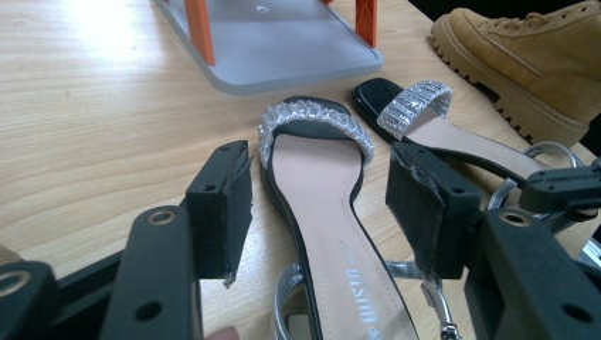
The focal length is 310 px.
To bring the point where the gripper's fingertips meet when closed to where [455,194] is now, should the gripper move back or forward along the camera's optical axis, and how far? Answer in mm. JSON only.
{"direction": "back", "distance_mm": 36}

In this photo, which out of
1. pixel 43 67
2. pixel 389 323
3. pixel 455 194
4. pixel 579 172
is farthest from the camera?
pixel 43 67

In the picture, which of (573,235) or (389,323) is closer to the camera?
(389,323)

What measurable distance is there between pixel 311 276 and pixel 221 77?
0.652ft

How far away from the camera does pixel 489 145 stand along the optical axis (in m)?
0.313

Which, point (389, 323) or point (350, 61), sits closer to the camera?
point (389, 323)

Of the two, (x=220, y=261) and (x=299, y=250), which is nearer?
(x=220, y=261)

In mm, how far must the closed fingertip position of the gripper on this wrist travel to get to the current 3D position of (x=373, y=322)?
79

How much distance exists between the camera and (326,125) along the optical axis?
25.0 centimetres

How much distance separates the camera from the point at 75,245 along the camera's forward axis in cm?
16.7

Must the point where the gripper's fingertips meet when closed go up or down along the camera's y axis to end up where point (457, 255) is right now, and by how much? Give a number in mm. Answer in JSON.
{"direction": "down", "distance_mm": 21}

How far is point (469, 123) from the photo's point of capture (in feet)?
1.313

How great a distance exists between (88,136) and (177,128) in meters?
0.059

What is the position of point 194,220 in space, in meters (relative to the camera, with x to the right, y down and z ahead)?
(-0.027, 0.013, 0.079)

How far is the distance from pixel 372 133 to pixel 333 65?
0.325 feet

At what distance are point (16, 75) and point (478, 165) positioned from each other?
0.390 meters

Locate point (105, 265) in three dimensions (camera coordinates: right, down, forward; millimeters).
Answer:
(-44, 22, 69)

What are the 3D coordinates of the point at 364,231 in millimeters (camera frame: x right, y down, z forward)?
(40, 38, 191)

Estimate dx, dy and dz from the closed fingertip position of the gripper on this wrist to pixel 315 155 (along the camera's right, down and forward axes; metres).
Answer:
(0.002, -0.014, 0.136)

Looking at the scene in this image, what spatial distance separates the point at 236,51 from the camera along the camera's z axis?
1.015 feet

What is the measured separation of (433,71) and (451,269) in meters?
0.447

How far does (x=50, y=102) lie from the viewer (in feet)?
0.704

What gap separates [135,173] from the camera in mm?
203

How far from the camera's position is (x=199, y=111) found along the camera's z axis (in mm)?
256

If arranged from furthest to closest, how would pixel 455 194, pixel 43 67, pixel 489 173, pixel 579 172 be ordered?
1. pixel 489 173
2. pixel 43 67
3. pixel 579 172
4. pixel 455 194

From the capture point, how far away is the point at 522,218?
71 mm

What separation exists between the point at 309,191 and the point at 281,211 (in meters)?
0.025
